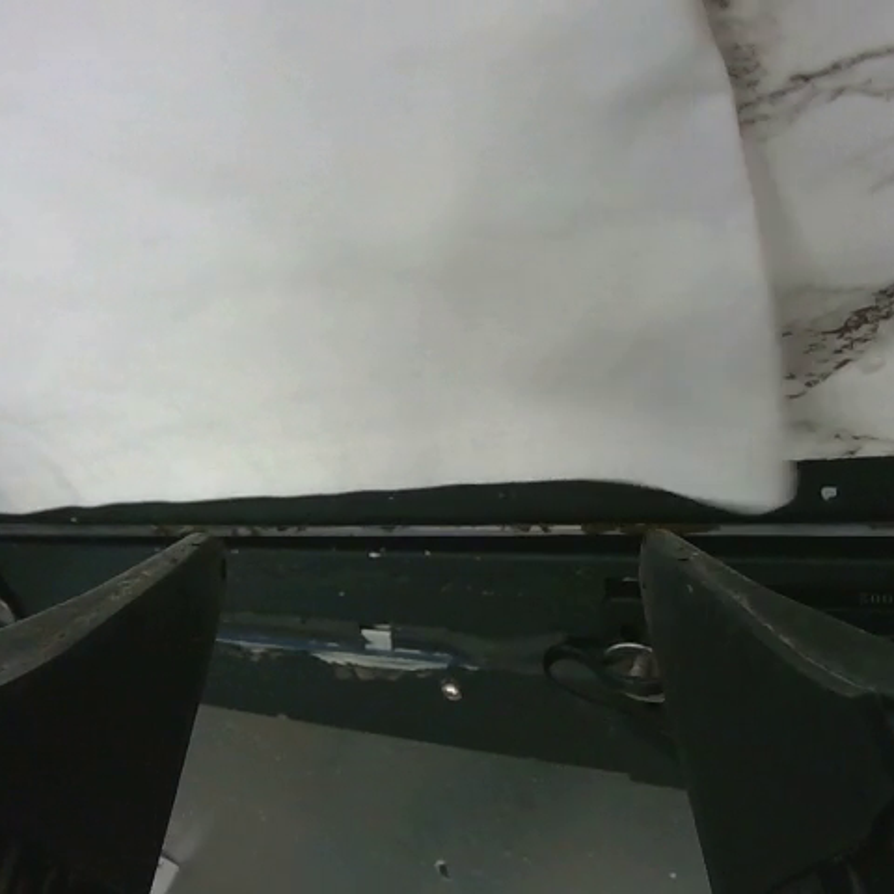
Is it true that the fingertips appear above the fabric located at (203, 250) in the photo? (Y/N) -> N
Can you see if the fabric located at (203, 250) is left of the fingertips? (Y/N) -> Y
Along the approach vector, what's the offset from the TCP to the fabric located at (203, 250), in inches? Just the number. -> 5.0
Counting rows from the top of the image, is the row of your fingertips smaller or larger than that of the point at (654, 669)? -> smaller
